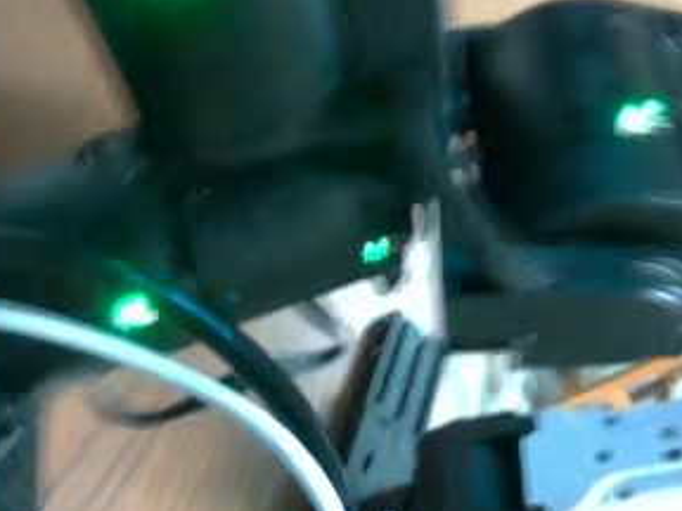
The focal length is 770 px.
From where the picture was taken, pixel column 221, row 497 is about 17.4 inches away.
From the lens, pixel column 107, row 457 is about 16.0 inches away.
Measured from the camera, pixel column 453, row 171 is 6.4 inches away.
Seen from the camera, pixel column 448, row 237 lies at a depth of 6.5 inches.
